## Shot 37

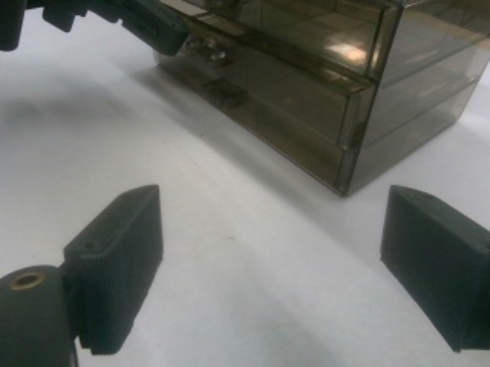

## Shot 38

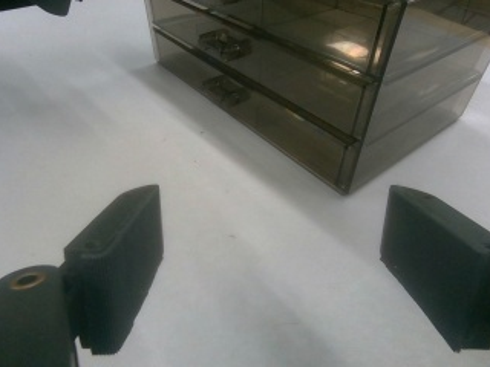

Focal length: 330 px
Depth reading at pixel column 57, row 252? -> 167 mm
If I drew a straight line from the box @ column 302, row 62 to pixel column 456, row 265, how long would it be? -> 133 mm
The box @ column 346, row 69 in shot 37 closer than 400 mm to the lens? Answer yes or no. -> Yes
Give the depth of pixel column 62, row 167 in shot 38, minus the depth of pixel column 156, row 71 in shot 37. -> -100 mm
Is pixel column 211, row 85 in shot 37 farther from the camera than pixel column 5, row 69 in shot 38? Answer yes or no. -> No
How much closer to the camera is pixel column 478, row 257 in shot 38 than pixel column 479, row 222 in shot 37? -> 116 mm
